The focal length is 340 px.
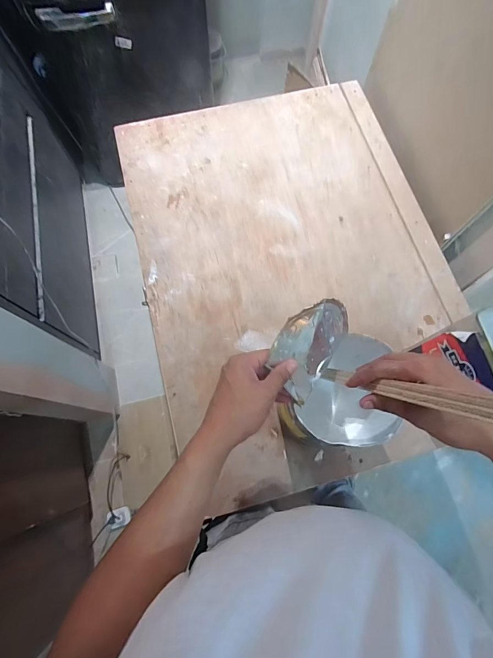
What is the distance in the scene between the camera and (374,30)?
3.039 ft

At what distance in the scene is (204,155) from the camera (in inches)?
32.76

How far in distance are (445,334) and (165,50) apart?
1310 millimetres

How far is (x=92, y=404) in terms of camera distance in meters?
1.08

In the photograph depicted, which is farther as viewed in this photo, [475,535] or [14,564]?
[475,535]

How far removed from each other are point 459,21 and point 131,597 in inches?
39.81

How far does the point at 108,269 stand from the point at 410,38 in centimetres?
132.3

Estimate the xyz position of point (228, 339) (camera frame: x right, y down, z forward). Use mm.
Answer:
(-37, 21, 697)

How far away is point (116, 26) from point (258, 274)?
3.259 ft

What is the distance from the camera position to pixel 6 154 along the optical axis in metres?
0.97

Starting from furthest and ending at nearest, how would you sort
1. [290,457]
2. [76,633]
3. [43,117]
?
[43,117] > [290,457] > [76,633]

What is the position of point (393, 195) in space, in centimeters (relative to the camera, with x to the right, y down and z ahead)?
(35.1, -31.8, 80.6)

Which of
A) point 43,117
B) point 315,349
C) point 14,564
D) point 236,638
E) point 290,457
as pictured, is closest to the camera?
point 236,638

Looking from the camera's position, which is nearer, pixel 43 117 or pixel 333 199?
pixel 333 199

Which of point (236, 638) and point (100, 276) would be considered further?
point (100, 276)

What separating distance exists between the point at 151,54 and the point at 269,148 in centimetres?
70.6

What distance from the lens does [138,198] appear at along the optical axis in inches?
31.23

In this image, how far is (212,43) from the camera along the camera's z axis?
64.62 inches

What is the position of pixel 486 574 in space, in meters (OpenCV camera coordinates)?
(0.848, 0.867, 1.196)

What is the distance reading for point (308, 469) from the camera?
2.049ft

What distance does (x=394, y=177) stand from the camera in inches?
32.22

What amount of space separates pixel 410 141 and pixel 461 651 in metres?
0.95

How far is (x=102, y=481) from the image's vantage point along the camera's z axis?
4.042 ft
